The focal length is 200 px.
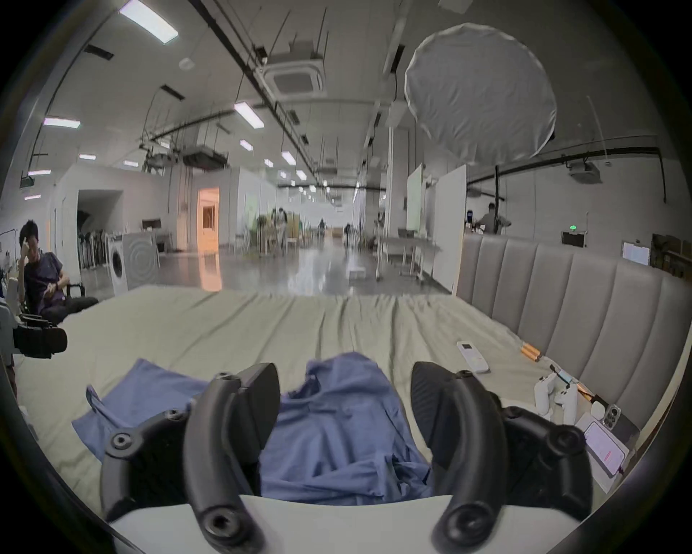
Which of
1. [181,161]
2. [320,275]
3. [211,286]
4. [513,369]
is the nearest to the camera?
[513,369]

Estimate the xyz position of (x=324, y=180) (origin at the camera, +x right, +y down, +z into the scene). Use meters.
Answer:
(-0.843, -3.753, 7.325)

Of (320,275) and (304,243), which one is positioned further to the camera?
(304,243)

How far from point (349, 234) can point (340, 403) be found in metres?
6.89

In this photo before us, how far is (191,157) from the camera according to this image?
14.901ft

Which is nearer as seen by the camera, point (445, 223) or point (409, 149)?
point (445, 223)

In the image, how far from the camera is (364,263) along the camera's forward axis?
4.95 meters

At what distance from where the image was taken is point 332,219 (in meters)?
7.29

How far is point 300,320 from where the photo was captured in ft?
2.32

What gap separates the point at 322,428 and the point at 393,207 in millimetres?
5930

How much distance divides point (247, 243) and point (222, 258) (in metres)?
1.31

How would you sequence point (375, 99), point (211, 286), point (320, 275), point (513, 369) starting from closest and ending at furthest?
point (513, 369) → point (211, 286) → point (320, 275) → point (375, 99)

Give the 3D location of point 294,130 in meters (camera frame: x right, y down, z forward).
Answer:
(-1.859, -5.240, 5.942)

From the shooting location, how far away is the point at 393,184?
215.53 inches

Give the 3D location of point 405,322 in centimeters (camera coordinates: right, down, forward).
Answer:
(21.7, 16.7, 72.2)

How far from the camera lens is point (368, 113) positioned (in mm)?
5159

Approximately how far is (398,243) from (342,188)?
474.6 centimetres

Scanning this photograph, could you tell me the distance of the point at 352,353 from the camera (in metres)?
0.50

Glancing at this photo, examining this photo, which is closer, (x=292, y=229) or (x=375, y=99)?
(x=375, y=99)

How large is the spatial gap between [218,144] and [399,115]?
6010 millimetres

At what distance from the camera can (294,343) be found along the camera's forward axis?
563mm

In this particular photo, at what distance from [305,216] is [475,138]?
6912mm

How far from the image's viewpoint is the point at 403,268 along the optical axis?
445.1 cm
